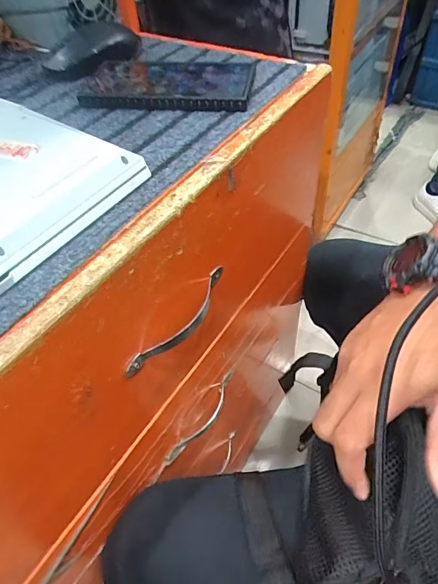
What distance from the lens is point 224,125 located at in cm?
36.4

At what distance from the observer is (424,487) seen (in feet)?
0.838

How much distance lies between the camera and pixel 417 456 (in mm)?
262

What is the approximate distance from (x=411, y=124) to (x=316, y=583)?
6.620 ft

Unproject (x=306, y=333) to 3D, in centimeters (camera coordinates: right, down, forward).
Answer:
(22.8, 10.8, 106.7)

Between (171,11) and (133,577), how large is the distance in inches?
28.57

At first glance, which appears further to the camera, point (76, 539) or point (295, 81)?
point (295, 81)

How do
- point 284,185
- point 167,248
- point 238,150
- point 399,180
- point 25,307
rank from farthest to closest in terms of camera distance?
point 399,180 → point 284,185 → point 238,150 → point 167,248 → point 25,307

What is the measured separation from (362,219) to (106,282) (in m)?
1.417

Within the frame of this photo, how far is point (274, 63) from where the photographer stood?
44.7 centimetres

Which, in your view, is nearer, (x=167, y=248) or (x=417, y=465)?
(x=417, y=465)

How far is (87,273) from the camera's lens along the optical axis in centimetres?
26.2

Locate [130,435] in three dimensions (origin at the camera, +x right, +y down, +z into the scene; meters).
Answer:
(-0.083, 0.134, 0.384)

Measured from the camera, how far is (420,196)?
1430 millimetres

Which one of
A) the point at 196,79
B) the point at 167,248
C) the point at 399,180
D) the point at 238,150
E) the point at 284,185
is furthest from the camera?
the point at 399,180

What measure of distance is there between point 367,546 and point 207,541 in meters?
0.144

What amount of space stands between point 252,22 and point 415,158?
1.152 m

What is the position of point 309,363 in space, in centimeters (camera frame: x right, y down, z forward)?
(11.0, 8.8, 50.3)

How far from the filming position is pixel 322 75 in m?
0.436

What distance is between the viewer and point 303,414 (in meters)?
0.962

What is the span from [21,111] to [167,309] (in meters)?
0.208

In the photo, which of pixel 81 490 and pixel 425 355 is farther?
pixel 81 490

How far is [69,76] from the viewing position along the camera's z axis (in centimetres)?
42.9
